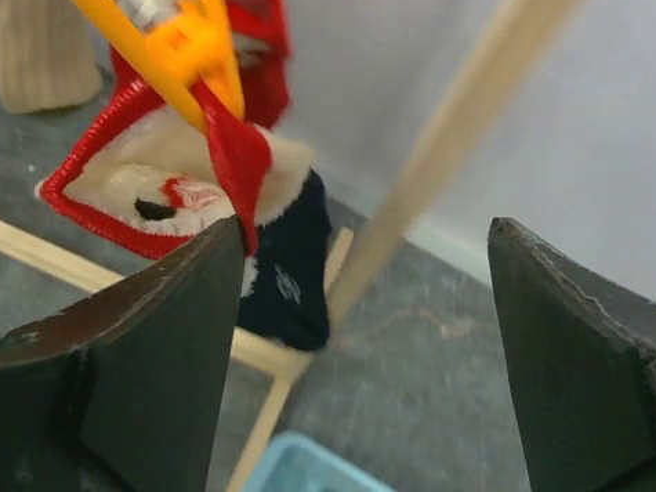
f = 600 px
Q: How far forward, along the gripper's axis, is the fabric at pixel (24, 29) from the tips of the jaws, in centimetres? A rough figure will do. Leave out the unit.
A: 25
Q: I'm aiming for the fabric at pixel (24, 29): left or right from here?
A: left
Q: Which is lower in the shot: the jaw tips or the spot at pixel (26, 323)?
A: The spot at pixel (26, 323).
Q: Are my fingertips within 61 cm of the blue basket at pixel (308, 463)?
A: Yes.
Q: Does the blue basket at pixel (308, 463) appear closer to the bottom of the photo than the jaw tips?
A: Yes.
